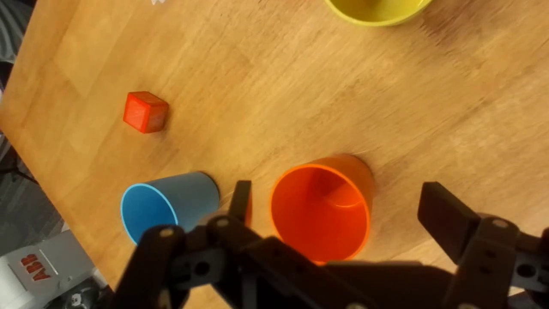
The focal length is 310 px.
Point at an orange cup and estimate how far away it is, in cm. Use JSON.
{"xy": [323, 191], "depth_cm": 30.9}
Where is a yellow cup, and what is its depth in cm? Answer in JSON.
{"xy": [372, 13], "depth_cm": 25.3}
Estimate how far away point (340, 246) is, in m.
0.244
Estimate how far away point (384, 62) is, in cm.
26.1
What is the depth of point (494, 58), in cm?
22.9
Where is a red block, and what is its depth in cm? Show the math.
Pixel: (146, 112)
Opposite edges: (142, 132), (149, 93)
Span in pixels = √((149 - 142)² + (132 - 93)²) = 40 px
Physical span ≈ 4.7 cm
Depth = focal length · physical span / span in pixels = 310 · 4.7 / 40 = 36.4 cm
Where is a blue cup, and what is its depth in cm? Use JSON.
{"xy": [174, 200], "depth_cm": 29.8}
